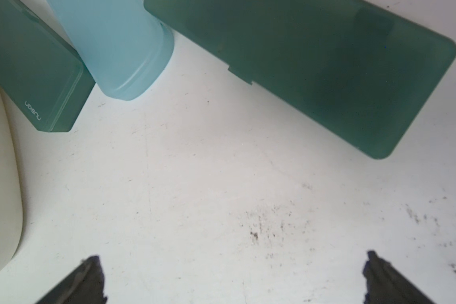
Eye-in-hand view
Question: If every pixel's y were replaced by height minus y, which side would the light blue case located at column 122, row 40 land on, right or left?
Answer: left

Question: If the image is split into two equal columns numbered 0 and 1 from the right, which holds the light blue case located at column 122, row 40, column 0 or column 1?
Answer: column 1

